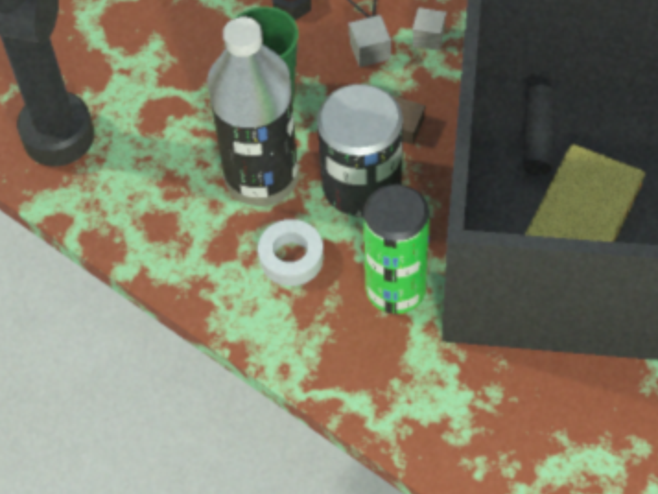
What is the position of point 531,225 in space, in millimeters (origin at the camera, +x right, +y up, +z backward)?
(178, 19, -1304)

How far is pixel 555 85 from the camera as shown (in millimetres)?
1416

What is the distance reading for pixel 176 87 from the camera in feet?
4.71

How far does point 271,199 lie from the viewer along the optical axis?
53.41 inches

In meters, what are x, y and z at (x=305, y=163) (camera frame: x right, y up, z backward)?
(-0.022, 0.079, -1.385)

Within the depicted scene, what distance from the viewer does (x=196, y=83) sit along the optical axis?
1.44 meters

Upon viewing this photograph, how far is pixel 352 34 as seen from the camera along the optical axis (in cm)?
142.4

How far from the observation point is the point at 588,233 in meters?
1.30

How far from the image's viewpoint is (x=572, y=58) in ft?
4.55

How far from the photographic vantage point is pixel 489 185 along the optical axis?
1.36 m

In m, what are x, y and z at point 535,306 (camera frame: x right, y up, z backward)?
(0.168, -0.049, -1.213)

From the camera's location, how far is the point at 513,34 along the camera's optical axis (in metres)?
1.37
